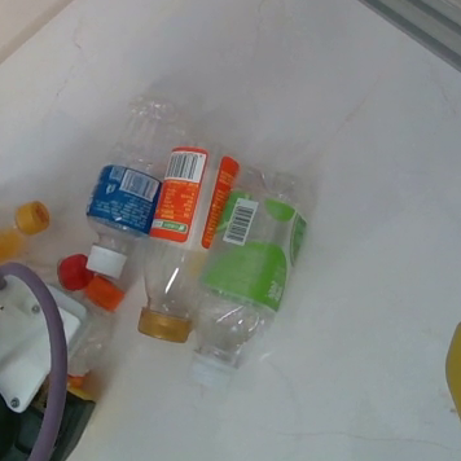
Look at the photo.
Starting at the middle of the photo, does the path to the blue-label bottle at (124, 198) head away from or towards the right border? -> away from
Which side should I shove the blue-label bottle at (124, 198) from, right or left, so it slides out of the frame across the closer side edge? -> right
